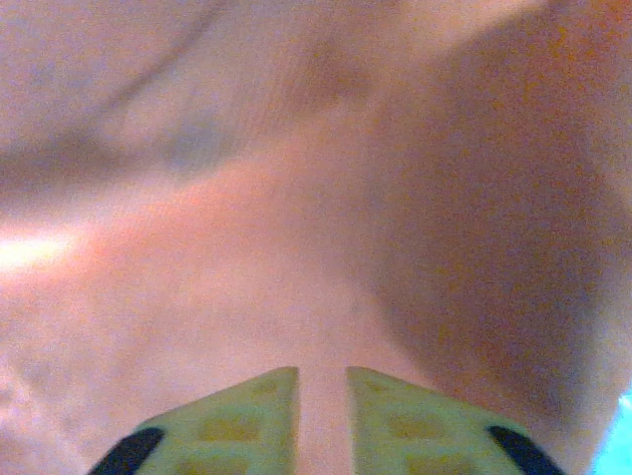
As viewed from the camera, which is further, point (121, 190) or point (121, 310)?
point (121, 310)

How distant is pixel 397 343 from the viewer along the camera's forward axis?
11.4 cm

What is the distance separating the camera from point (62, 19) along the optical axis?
0.123 m

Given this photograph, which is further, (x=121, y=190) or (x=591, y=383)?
(x=121, y=190)

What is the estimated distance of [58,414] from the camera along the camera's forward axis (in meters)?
0.200

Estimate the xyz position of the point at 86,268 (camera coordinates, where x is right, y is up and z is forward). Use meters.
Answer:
(-0.092, -0.013, 0.155)

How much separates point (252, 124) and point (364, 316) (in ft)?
0.210

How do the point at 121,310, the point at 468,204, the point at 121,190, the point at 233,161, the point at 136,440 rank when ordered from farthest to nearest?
1. the point at 121,310
2. the point at 121,190
3. the point at 233,161
4. the point at 468,204
5. the point at 136,440

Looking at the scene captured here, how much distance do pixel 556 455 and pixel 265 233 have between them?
10.3 cm

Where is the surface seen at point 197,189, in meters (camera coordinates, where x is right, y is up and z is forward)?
(-0.037, 0.015, 0.123)

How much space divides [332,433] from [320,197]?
0.083m

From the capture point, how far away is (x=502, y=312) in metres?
0.100

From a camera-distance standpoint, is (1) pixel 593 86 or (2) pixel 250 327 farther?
(2) pixel 250 327

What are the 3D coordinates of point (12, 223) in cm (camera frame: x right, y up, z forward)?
(-12.9, 0.6, 16.5)

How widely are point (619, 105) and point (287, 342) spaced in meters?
0.107

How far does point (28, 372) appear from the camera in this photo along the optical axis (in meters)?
0.199

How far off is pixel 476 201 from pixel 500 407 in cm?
6.0

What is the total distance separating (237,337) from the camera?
0.137 m

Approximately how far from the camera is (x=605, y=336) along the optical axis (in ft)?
0.303

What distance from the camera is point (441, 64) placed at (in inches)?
3.45

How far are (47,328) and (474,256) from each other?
0.188m

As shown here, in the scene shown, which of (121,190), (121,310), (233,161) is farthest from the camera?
(121,310)

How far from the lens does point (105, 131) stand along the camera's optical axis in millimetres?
130
